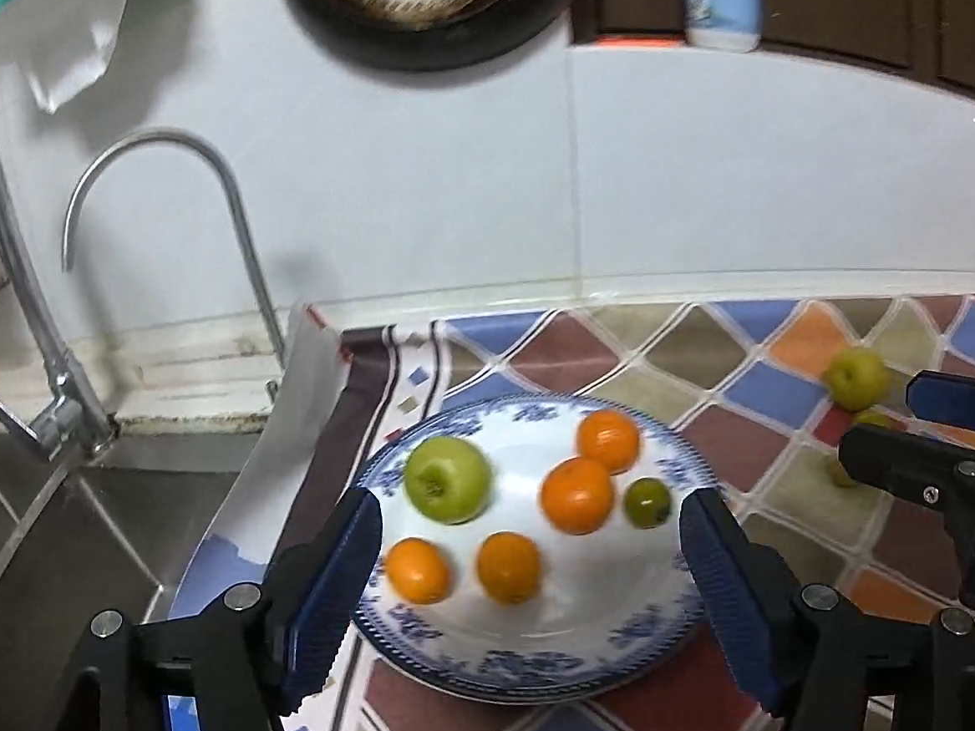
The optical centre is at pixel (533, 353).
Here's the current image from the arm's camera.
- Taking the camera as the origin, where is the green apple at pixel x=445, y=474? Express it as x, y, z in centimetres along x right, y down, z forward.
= (-4.4, 5.9, 26.4)
